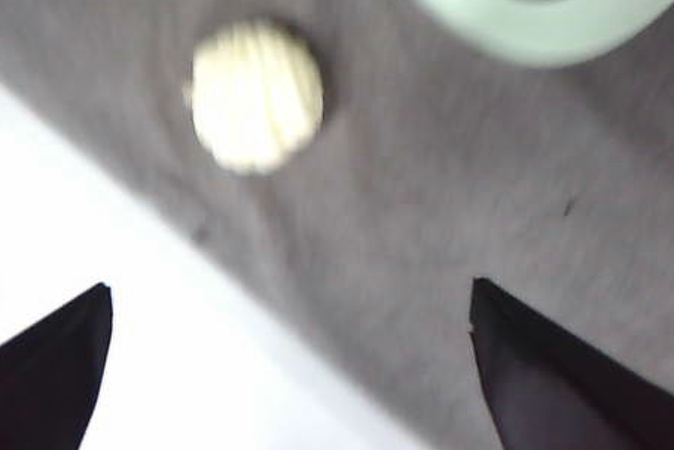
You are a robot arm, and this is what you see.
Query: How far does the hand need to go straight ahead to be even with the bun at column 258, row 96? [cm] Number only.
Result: 14.2
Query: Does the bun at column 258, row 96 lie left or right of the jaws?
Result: left
